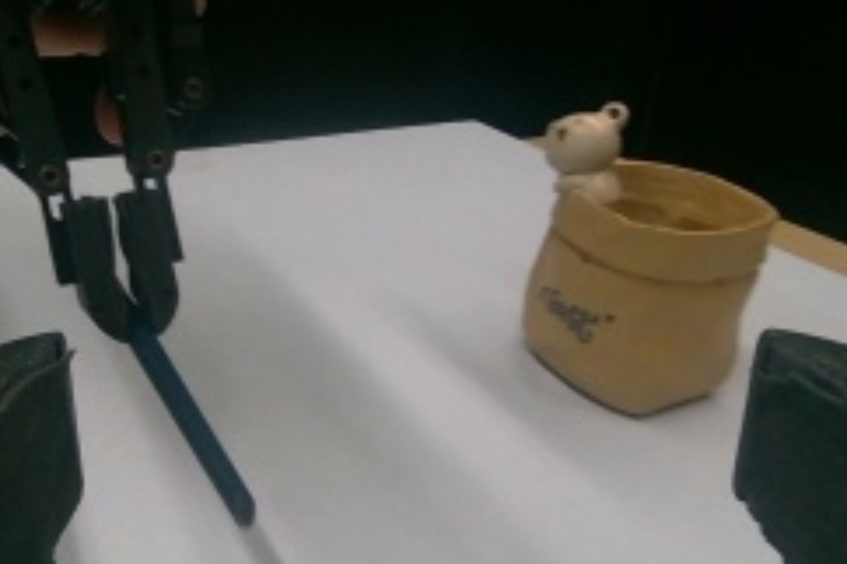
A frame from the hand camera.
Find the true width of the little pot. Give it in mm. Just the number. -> 76
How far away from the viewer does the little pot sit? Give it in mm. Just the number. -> 270
